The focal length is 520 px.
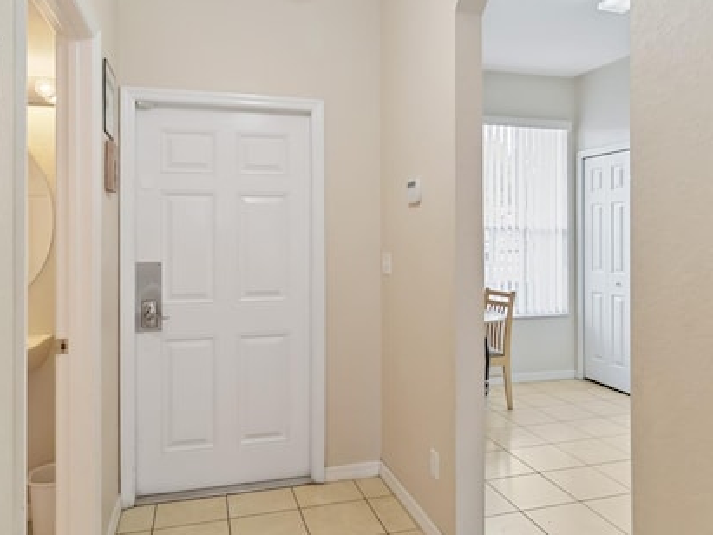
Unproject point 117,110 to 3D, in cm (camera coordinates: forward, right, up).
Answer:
(247, -115, 75)

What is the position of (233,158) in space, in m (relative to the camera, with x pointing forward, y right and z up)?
(2.75, -0.65, 0.58)

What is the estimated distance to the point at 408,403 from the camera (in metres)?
2.58

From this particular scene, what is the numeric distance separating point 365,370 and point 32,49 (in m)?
2.33

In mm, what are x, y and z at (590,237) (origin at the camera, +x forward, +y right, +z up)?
(4829, 2156, 283)

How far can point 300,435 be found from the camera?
2.90 meters

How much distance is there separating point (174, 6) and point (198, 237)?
1.18 metres

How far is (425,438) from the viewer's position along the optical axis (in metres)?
2.39

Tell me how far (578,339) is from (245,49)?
13.0 feet

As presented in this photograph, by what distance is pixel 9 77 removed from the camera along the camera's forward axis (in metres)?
1.03

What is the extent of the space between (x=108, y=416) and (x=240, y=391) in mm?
684

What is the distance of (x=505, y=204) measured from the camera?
4774 millimetres

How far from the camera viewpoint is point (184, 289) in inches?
107

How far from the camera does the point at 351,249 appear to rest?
114 inches

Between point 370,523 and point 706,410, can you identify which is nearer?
point 706,410

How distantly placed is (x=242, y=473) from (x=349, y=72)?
2248mm

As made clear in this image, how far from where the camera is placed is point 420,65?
2389mm

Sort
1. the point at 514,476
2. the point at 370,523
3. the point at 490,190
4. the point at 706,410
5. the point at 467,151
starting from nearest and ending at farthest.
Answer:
1. the point at 706,410
2. the point at 467,151
3. the point at 370,523
4. the point at 514,476
5. the point at 490,190

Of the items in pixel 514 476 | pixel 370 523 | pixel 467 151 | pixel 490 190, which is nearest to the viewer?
pixel 467 151

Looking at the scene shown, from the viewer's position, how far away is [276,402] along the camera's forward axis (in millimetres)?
2864

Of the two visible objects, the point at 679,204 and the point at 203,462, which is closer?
the point at 679,204

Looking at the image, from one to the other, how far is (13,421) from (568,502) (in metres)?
2.51
